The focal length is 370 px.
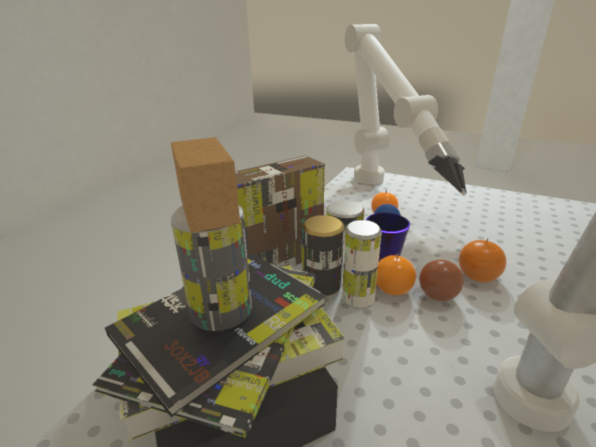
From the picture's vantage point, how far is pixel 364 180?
1.036 metres

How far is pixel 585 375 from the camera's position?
0.475 meters

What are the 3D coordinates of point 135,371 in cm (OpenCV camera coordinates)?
(-15.2, 13.8, 35.1)

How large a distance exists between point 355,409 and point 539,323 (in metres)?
0.221

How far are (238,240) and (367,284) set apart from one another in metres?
0.285

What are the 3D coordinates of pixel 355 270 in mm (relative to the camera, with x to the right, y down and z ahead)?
(86, 70, 558)

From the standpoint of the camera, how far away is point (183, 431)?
34.1cm

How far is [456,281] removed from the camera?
57.0cm

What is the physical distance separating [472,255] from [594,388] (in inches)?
9.20

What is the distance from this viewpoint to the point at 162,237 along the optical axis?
2496 mm

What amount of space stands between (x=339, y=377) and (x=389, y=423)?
8.1 cm

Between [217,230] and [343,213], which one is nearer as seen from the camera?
[217,230]

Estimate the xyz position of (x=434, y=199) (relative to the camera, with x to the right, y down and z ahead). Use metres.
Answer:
(0.347, -0.060, 0.952)

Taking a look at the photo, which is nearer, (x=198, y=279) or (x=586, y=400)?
(x=198, y=279)

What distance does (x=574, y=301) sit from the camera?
355mm

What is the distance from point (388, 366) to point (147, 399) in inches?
11.95

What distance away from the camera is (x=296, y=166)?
0.636 metres

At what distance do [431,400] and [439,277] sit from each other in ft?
0.620

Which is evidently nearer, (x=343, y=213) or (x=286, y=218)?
(x=286, y=218)

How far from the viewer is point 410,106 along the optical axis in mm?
797

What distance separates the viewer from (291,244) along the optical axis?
676 millimetres

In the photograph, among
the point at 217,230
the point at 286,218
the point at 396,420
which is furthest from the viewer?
the point at 286,218

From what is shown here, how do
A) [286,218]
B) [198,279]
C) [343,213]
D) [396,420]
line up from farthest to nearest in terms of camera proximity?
1. [343,213]
2. [286,218]
3. [396,420]
4. [198,279]
